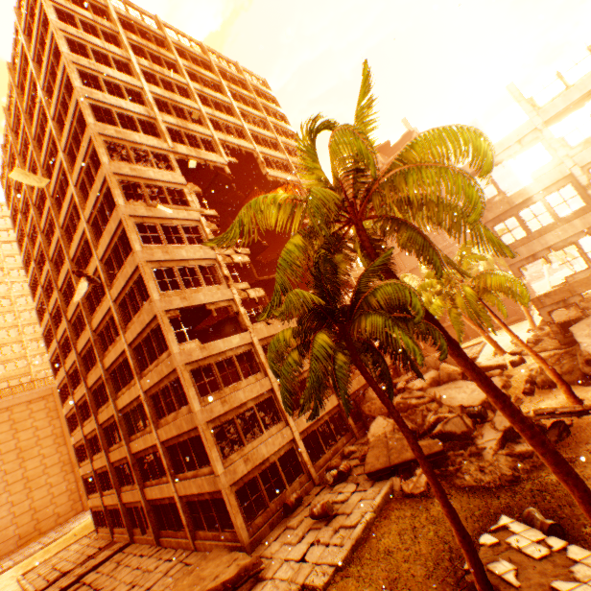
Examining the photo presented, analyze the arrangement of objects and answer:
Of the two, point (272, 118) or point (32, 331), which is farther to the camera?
point (32, 331)

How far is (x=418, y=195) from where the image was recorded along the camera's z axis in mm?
6754

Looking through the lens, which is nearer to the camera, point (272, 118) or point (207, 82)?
point (207, 82)

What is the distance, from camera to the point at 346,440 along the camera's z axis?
20.5 meters

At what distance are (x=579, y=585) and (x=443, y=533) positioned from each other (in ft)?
12.9

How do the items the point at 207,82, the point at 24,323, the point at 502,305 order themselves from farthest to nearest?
the point at 24,323, the point at 207,82, the point at 502,305

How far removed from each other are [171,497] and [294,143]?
36.6m

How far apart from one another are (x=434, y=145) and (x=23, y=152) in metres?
38.2

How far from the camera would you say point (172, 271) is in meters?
19.7

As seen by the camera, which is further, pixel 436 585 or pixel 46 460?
pixel 46 460

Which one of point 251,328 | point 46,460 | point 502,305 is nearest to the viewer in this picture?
point 502,305

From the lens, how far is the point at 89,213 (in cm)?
2009

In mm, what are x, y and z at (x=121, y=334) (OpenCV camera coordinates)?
(-10837, 2407, 19081)

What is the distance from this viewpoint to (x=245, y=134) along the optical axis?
30575 millimetres

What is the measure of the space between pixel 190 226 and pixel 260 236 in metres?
15.4

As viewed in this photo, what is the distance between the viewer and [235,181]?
33.8 m

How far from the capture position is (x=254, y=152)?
30222 millimetres

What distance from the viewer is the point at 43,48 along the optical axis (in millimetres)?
23402

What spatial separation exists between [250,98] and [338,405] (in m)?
34.4

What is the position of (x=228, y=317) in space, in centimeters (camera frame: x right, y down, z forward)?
(-551, 177, 2533)

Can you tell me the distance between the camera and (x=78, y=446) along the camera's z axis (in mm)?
30026

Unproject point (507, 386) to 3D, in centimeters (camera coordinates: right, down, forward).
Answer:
(1307, 560, 1909)

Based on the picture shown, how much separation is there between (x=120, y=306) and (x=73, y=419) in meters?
18.9
